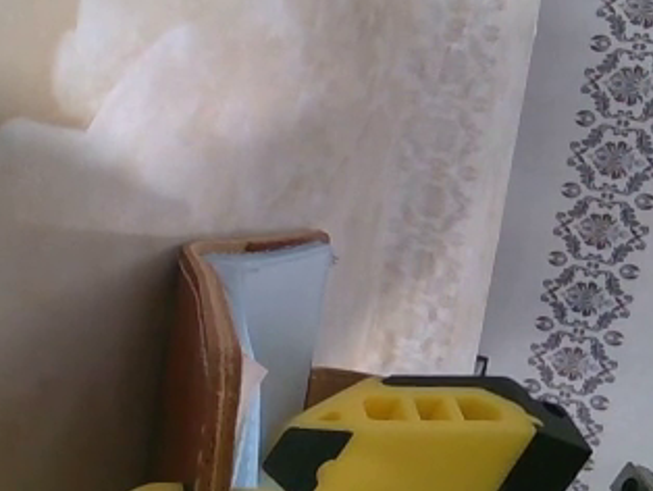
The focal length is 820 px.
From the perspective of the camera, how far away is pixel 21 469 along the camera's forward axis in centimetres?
11.8

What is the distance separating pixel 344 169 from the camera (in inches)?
9.59

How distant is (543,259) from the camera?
0.726 meters

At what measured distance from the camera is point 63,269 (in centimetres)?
11.9

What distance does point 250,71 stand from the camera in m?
0.168

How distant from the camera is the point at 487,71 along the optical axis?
0.452 metres

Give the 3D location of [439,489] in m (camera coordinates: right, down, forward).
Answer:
(0.027, 0.059, 0.203)

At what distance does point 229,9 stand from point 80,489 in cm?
9.2

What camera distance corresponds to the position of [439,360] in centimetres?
49.5

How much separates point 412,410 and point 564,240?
54.3 centimetres

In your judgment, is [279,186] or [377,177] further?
[377,177]

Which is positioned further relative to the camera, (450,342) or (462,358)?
(462,358)

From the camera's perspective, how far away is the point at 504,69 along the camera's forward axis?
51.2 centimetres

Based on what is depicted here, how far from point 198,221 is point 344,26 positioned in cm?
8.5

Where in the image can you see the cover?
[200, 375]

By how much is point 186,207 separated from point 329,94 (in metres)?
0.077

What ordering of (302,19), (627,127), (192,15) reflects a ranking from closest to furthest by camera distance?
(192,15) < (302,19) < (627,127)

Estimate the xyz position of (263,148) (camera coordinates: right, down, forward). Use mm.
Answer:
(-14, -22, 182)
